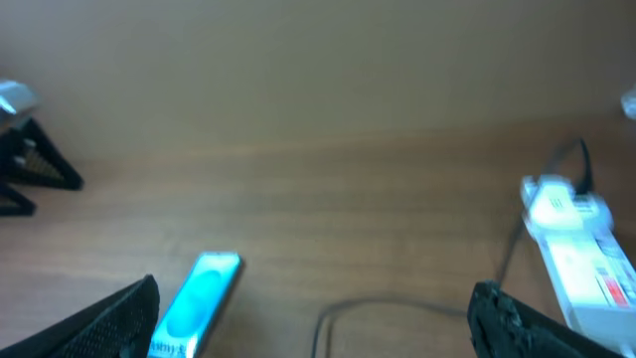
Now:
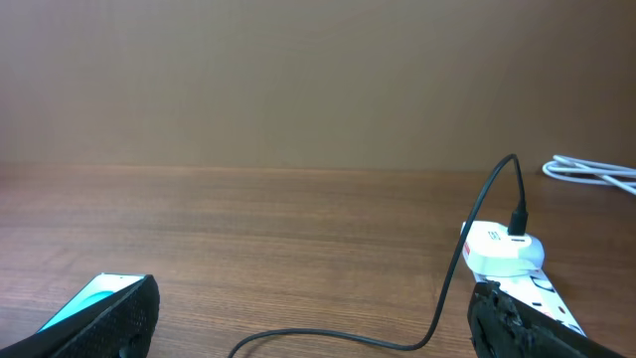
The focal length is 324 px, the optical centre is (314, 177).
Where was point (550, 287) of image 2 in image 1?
[617, 252]
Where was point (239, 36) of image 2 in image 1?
[281, 13]
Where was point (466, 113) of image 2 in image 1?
[529, 59]
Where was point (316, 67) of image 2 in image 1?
[361, 33]
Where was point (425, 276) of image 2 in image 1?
[486, 241]
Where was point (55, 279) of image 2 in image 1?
[169, 261]
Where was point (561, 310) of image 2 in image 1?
[628, 275]
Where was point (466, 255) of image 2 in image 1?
[527, 223]
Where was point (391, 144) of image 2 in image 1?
[445, 101]
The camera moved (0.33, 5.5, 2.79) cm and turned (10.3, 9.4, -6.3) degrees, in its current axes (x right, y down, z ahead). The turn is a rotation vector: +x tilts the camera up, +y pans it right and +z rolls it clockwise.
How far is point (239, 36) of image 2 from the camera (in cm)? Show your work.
In image 1: (281, 13)
Lens distortion: small
With the camera's turn undone = (281, 13) rotated by (-10.3, -9.4, 6.3) degrees = (245, 72)
Shift in y = 72 − 36 = 36 px
Pixels from centre = 72 − 177 = -105 px
Depth = (focal length × move down − pixels from centre × move ahead) ÷ shift = (324 × 5.5 − (-105) × 2.79) ÷ 36 = (1782 − (-292.95)) ÷ 36 = 2074.95 ÷ 36 = 57.6 cm
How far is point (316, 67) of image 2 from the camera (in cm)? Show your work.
In image 1: (361, 33)
Lens distortion: small
With the camera's turn undone = (361, 33) rotated by (-10.3, -9.4, 6.3) degrees = (318, 102)
Shift in y = 102 − 67 = 35 px
Pixels from centre = 102 − 177 = -75 px
Depth = (focal length × move down − pixels from centre × move ahead) ÷ shift = (324 × 5.5 − (-75) × 2.79) ÷ 35 = (1782 − (-209.25)) ÷ 35 = 1991.25 ÷ 35 = 56.9 cm
